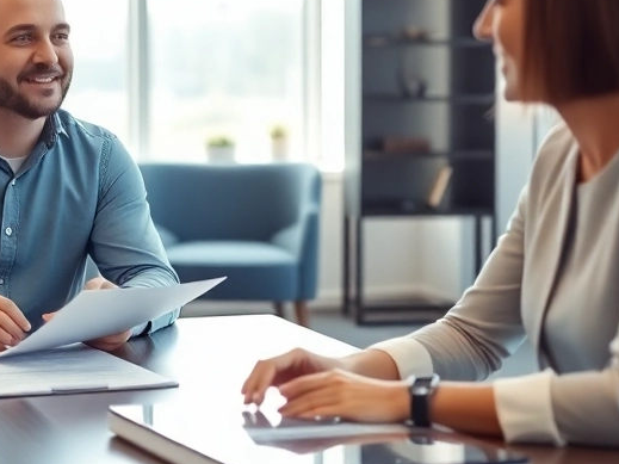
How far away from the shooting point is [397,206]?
277 inches

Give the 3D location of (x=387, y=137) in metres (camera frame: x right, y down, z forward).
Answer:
(0.35, -0.43, 7.09)

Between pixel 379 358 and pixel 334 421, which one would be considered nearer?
pixel 334 421

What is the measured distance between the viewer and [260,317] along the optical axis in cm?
246

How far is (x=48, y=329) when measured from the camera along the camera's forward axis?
196 cm

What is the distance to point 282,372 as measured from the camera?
168cm

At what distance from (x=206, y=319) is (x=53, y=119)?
46 centimetres

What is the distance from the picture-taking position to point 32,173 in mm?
2543

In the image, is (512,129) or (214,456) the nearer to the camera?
(214,456)

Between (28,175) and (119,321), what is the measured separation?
0.55 meters

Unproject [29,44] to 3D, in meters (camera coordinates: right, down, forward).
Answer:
(-0.46, -0.31, 2.53)

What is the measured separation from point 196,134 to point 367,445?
6.21 meters

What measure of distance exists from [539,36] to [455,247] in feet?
19.1

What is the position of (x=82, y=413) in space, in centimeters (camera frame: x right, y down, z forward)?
(-25, 20, 170)

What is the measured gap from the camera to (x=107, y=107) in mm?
7379

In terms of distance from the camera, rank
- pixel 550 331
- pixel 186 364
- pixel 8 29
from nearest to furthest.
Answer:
pixel 550 331 → pixel 186 364 → pixel 8 29

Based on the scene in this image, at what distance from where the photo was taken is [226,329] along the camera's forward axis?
2.33 metres

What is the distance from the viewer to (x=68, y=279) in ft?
8.46

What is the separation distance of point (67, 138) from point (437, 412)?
126cm

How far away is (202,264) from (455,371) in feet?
14.3

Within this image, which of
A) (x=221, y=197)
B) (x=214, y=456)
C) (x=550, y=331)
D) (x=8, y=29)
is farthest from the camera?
(x=221, y=197)

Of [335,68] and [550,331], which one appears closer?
[550,331]

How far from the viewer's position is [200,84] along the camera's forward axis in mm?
7532
